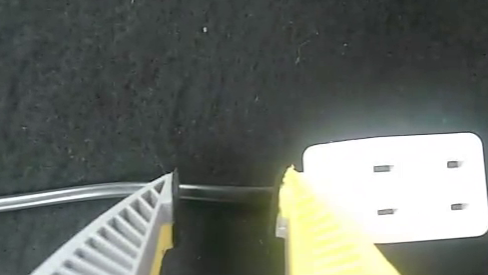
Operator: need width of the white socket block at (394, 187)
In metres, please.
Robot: 0.029 metres
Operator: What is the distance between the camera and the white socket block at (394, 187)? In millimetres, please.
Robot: 127 millimetres
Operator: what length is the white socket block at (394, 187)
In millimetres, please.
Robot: 42 millimetres
